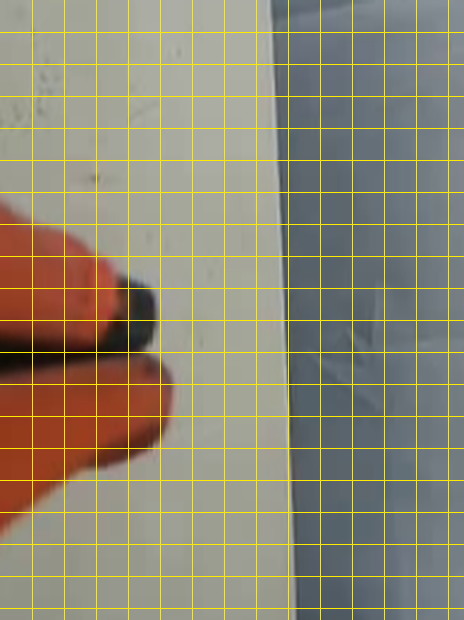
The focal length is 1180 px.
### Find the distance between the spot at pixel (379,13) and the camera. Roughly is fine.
87 centimeters.

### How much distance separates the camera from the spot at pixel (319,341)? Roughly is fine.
89 centimeters.

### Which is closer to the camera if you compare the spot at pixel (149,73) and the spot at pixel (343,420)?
The spot at pixel (149,73).

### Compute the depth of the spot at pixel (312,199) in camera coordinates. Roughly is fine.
90 centimeters.

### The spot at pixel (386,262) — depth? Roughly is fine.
86 centimeters.

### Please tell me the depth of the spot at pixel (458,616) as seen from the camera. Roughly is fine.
82 centimeters.

